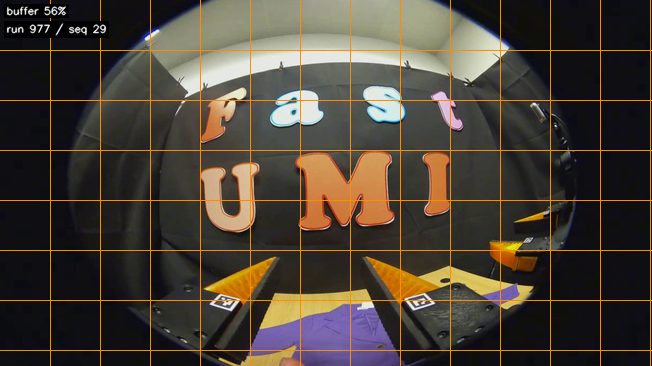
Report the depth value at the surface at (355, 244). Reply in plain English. Depth: 66.8 cm.
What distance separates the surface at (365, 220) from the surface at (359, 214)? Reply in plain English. Best guess: 3.6 cm.
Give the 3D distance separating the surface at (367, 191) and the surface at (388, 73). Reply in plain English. 77.6 cm or so.
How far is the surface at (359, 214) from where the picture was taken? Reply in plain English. 66.7 cm or so.
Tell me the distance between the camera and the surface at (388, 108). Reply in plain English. Looks like 71.2 cm.
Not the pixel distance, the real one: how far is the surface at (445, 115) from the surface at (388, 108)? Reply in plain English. Roughly 36.4 cm.
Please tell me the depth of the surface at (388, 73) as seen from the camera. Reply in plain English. I'd estimate 73.5 cm.
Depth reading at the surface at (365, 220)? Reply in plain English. Its depth is about 66.6 cm.
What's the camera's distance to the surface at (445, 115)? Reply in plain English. 71.0 cm, roughly.
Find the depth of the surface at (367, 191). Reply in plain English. About 67.1 cm.
